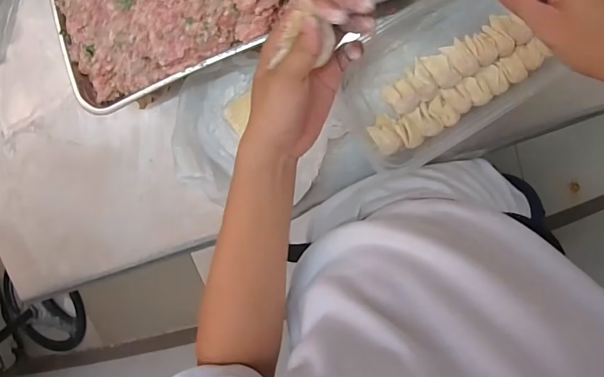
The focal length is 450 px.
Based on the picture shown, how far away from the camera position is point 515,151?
1349 mm

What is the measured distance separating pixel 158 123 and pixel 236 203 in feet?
0.937

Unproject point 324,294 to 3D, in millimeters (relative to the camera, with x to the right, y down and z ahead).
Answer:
(19, 96, 396)

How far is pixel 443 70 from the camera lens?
51.7cm

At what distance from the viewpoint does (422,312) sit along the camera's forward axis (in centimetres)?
30.3

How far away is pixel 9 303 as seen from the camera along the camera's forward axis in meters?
1.696

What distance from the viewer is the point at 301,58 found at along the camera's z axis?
0.324 metres

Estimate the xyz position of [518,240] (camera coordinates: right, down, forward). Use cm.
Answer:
(18.4, 4.5, 35.0)

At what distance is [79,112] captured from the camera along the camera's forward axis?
0.606 meters

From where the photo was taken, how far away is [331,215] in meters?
0.524

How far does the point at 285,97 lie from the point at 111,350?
167.7cm

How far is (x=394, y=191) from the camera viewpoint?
0.490 metres

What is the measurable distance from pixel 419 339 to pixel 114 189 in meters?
0.515

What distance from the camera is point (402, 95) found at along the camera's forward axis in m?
0.526

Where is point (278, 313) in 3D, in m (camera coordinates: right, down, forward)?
(-0.024, 0.119, 0.416)

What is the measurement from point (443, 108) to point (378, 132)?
0.283ft
